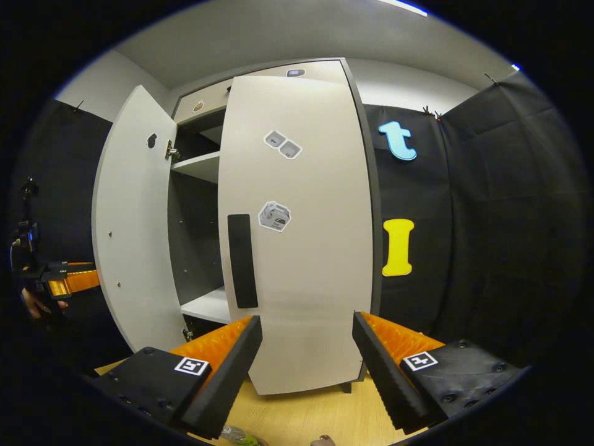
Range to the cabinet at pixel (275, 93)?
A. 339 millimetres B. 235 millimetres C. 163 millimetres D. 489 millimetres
A
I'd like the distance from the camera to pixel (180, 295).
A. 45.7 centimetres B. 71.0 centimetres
A
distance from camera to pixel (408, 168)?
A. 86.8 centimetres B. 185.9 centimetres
A
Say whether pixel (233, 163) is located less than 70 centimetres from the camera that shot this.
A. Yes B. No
A
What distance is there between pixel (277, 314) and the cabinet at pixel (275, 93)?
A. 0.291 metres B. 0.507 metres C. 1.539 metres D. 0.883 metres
B
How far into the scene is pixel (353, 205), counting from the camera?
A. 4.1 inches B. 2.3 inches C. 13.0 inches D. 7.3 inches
C
